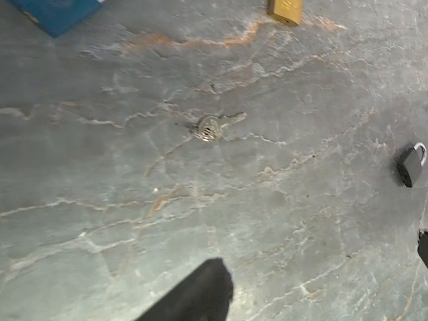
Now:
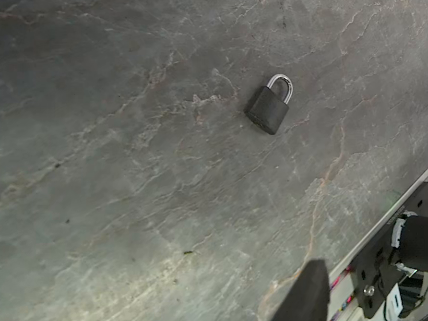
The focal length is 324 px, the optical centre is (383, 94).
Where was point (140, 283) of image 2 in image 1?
[322, 265]
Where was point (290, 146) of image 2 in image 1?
[413, 203]
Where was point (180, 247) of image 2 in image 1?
[346, 249]
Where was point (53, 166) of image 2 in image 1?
[311, 156]
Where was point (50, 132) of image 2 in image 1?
[316, 133]
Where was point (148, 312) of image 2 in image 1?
[321, 292]
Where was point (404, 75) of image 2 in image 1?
out of view
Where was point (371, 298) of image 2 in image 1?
out of view
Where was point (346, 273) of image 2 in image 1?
out of view
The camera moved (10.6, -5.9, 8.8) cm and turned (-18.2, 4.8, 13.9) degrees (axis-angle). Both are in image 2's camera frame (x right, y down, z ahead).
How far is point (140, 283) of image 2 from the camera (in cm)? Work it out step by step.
Same point in image 1: (322, 265)
Lens distortion: small, but non-square pixels can throw off triangulation
Depth by eye ≈ 20.8 cm
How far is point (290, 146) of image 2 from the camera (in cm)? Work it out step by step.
Same point in image 1: (413, 203)
Lens distortion: small, but non-square pixels can throw off triangulation
Depth by eye ≈ 31.3 cm
